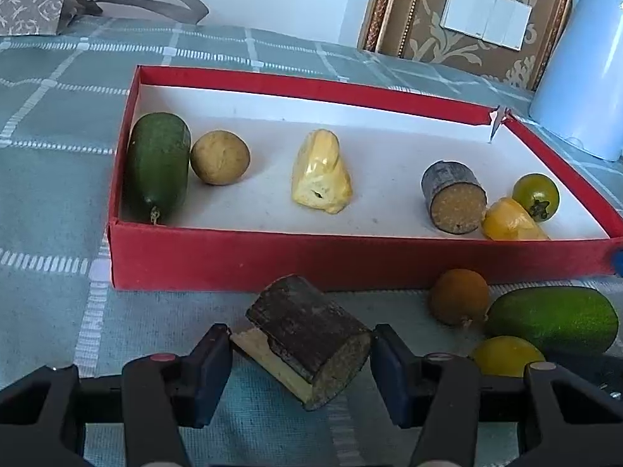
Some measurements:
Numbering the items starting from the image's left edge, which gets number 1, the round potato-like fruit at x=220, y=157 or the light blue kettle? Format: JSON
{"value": "the round potato-like fruit"}
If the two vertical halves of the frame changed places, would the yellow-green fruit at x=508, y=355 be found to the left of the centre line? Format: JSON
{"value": "yes"}
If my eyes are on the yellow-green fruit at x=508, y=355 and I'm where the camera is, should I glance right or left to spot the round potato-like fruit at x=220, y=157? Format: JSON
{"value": "left"}
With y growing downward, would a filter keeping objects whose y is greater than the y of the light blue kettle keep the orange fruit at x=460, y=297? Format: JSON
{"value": "yes"}
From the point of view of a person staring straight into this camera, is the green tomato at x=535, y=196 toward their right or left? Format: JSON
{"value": "left"}
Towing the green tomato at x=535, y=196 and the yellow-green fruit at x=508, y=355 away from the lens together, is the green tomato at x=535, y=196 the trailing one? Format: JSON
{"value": "no"}
